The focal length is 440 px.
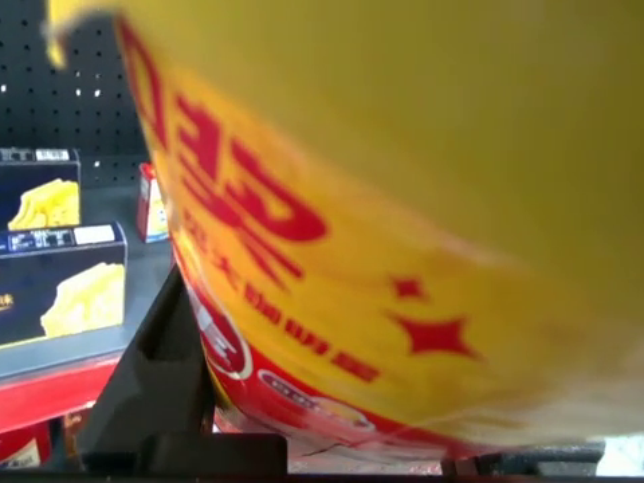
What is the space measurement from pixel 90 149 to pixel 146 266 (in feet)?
0.593

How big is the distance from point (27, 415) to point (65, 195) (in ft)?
0.712

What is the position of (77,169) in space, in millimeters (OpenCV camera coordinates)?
(-253, -74, 435)

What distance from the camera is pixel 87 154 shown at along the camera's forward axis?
0.532 m

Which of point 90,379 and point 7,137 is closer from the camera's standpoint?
point 90,379

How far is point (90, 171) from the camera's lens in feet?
1.762

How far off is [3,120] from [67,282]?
24.4cm

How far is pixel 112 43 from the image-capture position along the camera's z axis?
0.473 meters

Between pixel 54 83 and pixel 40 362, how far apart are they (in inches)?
12.03

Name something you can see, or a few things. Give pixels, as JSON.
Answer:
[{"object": "big yellow-and-red container", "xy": [420, 201]}]

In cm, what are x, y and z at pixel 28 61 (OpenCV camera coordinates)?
(-31.0, -19.1, 44.0)

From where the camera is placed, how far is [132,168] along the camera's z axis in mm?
568

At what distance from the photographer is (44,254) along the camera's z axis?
1.074ft

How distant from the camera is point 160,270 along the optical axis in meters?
0.476

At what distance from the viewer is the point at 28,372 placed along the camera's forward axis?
13.71 inches

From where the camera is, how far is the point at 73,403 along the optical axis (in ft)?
1.212
